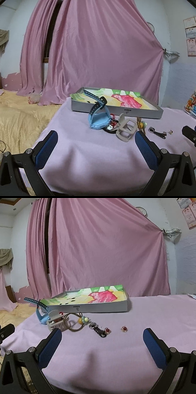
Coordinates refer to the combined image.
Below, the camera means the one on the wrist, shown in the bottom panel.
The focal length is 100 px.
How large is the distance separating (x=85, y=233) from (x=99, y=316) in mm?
1181

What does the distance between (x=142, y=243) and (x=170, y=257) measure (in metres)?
0.48

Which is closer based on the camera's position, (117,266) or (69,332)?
(69,332)

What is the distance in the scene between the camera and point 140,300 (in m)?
0.38

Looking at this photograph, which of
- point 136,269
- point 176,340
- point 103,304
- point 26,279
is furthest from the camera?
point 26,279

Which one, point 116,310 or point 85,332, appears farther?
point 116,310

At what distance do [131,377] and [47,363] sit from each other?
0.357ft

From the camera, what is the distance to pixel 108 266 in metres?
1.10

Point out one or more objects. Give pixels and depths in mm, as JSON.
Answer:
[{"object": "grey tray", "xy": [100, 307], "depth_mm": 294}]

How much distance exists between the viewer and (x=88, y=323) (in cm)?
25.3

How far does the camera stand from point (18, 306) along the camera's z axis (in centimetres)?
156.5

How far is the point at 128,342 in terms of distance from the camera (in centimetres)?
16.2

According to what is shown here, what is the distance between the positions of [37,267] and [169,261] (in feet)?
6.69

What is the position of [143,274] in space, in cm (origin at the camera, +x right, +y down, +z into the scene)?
(53.8, -26.3, 103.6)

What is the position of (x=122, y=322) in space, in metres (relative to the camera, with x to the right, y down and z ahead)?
(0.063, 0.068, 0.239)

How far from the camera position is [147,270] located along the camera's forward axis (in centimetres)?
101.4

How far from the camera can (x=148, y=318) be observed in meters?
0.23

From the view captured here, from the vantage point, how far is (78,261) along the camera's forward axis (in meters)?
1.12
